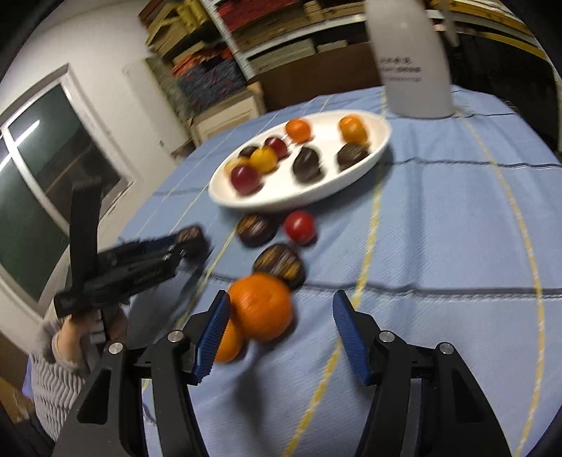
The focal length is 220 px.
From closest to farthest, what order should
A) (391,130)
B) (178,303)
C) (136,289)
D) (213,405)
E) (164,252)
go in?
(213,405) < (136,289) < (164,252) < (178,303) < (391,130)

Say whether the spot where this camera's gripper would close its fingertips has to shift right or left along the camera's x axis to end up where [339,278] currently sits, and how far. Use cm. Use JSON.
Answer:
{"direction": "right", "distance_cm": 4.1}

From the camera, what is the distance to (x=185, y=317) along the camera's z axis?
19.1cm

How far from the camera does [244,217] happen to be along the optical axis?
223 millimetres

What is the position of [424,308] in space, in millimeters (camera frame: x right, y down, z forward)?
(92, 44, 113)

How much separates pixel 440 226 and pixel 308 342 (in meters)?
0.138

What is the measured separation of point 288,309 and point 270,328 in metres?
0.017

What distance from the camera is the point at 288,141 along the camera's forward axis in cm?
35.0

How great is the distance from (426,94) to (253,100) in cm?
109.1

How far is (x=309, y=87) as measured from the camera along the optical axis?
0.946m

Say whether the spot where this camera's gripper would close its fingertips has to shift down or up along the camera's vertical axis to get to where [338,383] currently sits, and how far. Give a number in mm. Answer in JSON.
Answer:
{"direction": "down", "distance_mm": 49}

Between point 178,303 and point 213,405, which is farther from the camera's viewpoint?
point 178,303

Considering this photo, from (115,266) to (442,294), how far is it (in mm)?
253

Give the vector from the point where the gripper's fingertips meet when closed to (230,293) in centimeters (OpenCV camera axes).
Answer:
(-3.5, -0.2, 0.5)

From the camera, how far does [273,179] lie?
0.280m

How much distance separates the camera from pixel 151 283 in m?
0.150

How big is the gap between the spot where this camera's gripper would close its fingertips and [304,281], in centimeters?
4.1

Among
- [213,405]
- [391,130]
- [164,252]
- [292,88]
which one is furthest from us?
[292,88]

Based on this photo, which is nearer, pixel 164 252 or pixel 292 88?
pixel 164 252

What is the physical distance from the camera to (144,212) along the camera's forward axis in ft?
1.572

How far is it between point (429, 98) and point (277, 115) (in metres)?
0.437

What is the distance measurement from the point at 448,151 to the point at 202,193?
399 mm

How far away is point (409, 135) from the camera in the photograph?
244 mm

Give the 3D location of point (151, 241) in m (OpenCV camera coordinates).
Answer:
(-0.156, 0.002, 0.225)

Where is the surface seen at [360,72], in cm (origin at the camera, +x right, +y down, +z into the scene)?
(38.9, -83.5, 79.2)

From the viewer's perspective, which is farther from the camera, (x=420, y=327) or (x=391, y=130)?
(x=391, y=130)

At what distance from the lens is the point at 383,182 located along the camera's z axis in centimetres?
20.5
